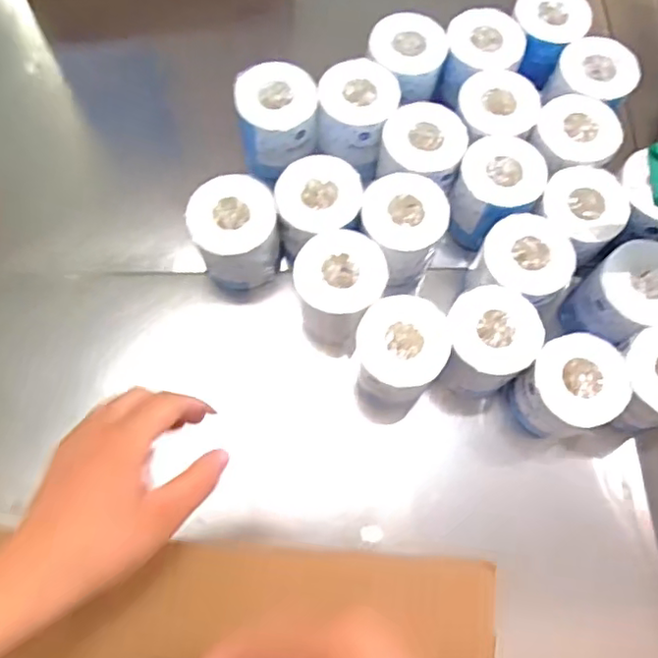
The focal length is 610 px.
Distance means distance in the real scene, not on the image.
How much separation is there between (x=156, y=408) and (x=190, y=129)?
79.6 cm

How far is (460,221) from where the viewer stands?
77.8 centimetres

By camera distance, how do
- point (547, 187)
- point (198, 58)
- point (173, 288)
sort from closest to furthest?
1. point (547, 187)
2. point (173, 288)
3. point (198, 58)

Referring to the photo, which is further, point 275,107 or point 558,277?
point 275,107

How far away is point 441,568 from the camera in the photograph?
358 millimetres

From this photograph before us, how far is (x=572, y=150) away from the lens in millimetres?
741

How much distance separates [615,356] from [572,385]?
2.32 inches

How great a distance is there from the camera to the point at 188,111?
102.0 centimetres

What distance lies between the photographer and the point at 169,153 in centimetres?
103.2

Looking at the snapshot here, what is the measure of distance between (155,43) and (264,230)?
47.8 centimetres

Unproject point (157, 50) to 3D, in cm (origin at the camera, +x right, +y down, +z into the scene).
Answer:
(-27.0, -43.9, 96.8)

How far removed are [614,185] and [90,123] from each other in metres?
0.772

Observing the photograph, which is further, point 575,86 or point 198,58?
point 198,58

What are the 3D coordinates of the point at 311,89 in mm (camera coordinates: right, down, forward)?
(-21, -294, 756)

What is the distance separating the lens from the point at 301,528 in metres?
0.699

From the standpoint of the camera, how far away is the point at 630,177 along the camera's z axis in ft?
2.385

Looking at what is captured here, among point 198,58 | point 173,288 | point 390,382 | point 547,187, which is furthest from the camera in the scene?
point 198,58

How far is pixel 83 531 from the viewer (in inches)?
11.85

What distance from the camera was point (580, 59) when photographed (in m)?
0.783

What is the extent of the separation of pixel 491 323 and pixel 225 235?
30.7 cm

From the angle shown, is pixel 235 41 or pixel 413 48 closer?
pixel 413 48

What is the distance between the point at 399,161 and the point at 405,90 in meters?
0.114

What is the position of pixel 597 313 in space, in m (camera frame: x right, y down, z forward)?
(0.310, -0.018, 0.708)
